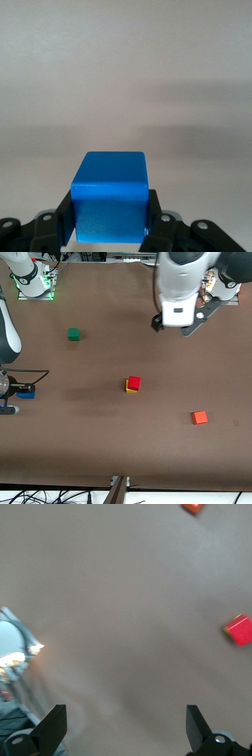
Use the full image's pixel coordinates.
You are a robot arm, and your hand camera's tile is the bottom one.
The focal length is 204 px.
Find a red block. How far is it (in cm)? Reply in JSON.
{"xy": [241, 630], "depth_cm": 48.7}
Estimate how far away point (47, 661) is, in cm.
71.0
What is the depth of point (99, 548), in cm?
57.2
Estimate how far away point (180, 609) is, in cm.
55.5
